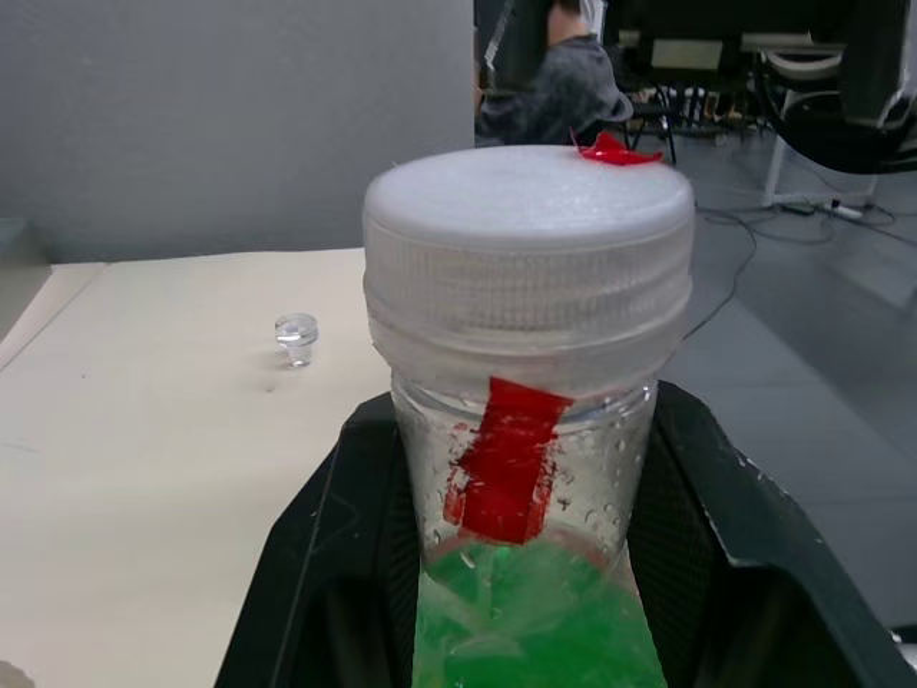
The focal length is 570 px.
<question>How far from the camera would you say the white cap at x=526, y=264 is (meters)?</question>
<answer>0.053 m.</answer>
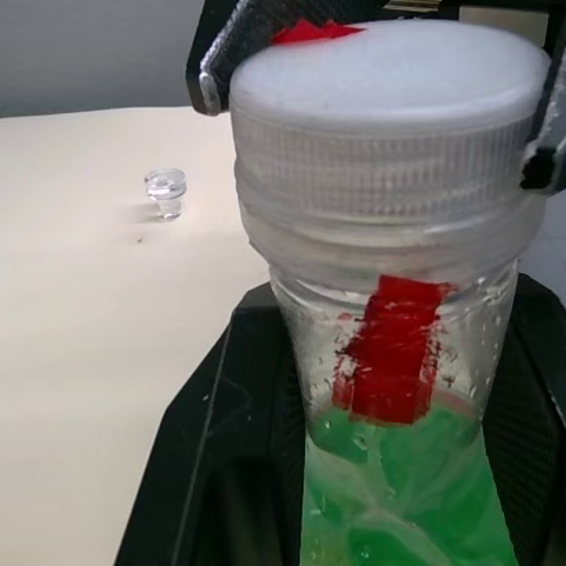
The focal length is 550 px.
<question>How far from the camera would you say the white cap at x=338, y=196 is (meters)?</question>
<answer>0.054 m.</answer>
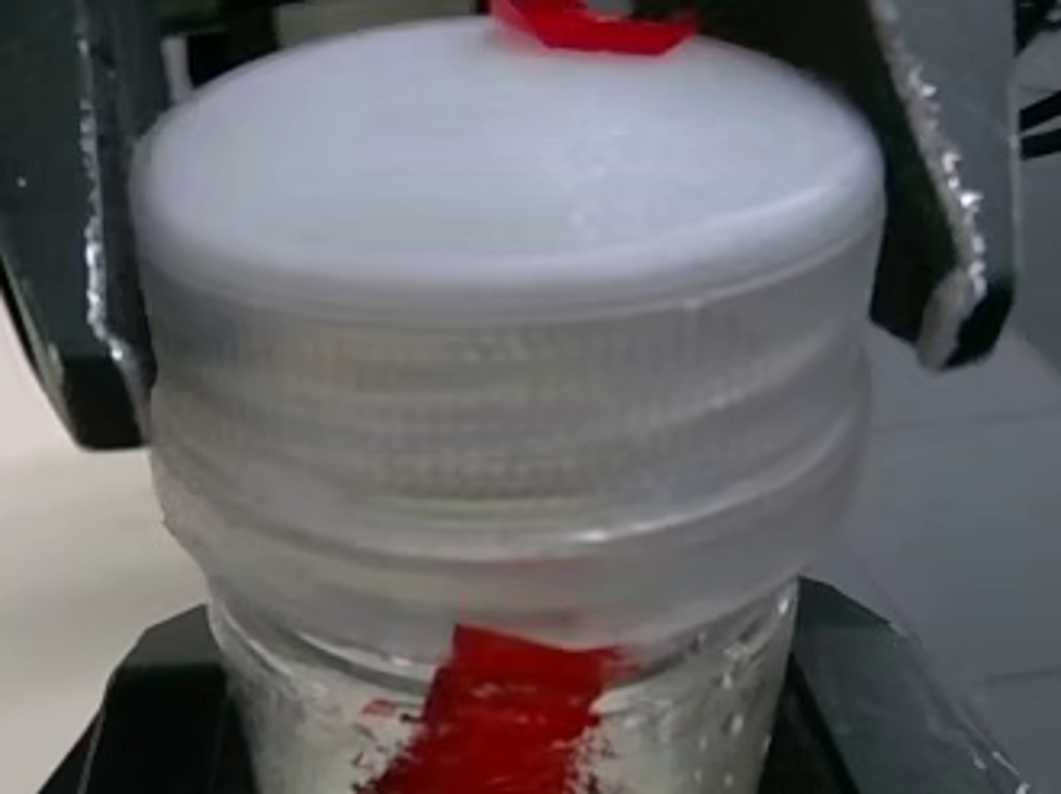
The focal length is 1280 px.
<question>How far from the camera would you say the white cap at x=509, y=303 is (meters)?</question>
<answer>0.051 m.</answer>
